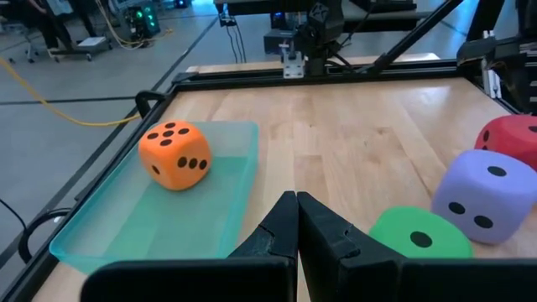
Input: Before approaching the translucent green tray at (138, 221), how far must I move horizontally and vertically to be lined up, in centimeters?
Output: Left 19.4 cm, down 16.1 cm
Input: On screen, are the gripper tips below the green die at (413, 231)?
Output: No
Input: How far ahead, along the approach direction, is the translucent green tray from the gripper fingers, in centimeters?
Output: 22.3 cm
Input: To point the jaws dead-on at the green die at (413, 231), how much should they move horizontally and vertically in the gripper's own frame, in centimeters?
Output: Right 11.3 cm, down 8.8 cm
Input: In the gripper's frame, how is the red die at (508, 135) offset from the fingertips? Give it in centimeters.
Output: Right 28.3 cm, down 3.7 cm, forward 22.5 cm
